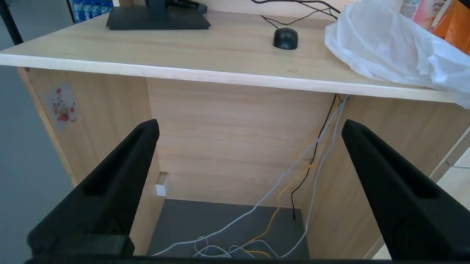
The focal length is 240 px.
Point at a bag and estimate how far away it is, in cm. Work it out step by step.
Pixel: (389, 50)
Edges: (393, 82), (412, 21)
Span in pixels = sqrt((412 - 393)^2 + (82 - 21)^2) = 64 px
Physical span: about 9.2 cm
Distance from the camera = focal length * physical span / span in pixels = 240 * 9.2 / 64 = 34.5 cm
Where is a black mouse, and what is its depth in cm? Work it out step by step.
Pixel: (286, 36)
Edges: (274, 37), (298, 40)
Span in pixels = sqrt((298 - 274)^2 + (40 - 37)^2) = 24 px
Physical span: about 5.2 cm
Distance from the camera = focal length * physical span / span in pixels = 240 * 5.2 / 24 = 52.0 cm
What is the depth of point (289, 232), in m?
1.243
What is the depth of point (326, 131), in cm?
100.2
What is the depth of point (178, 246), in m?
1.181
